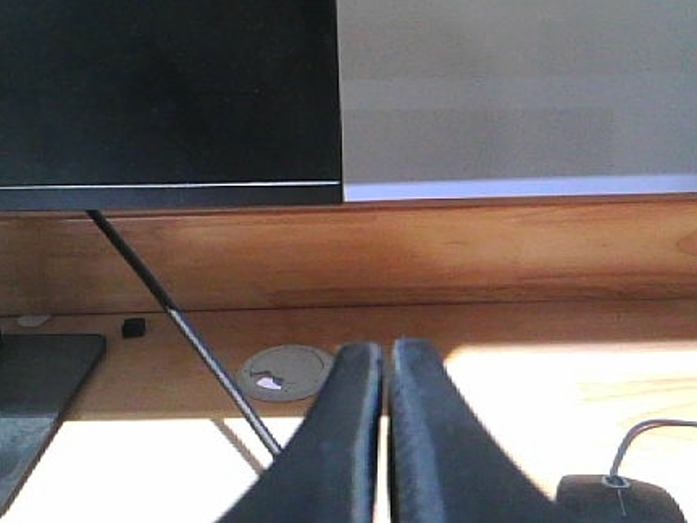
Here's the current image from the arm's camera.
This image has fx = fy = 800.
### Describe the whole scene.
A wooden desk with a raised wooden board along its back is seen from close up, with two dark gripper fingers reaching in from the bottom. A black screen and its flat stand are on the left, and a dark cable runs diagonally down across the desk. There is a round grey cover set in the desktop, and a dark rounded object with a cord sits at the lower right.

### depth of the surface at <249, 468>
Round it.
18 inches

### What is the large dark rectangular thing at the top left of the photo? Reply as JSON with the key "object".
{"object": "monitor"}

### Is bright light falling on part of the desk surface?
Yes, part of the desk is brightly lit.

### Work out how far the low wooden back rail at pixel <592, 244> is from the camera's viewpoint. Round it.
24 inches

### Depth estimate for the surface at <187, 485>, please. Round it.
18 inches

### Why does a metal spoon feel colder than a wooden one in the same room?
Metal conducts heat away from your hand faster than wood does, so it feels colder even at the same temperature.

